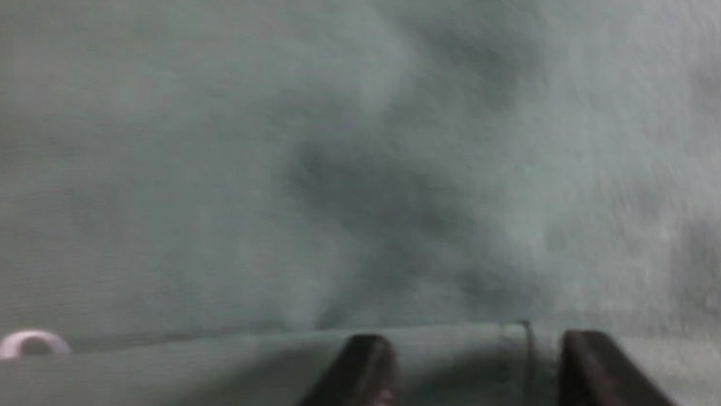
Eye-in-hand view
The depth of the spot at pixel <145, 173> is 129 millimetres.
The range from the camera to the spot at pixel <550, 170> is 131 millimetres.
The depth of the spot at pixel <416, 69> is 130 millimetres.
The distance from the camera to the spot at pixel <84, 304> comes out to 129 millimetres.
The image puts the spot at pixel <632, 0> at a depth of 130 millimetres.
The spot at pixel <221, 56> has a depth from the camera of 129 millimetres.
The distance from the camera to the spot at pixel <360, 52> comes out to 129 millimetres.
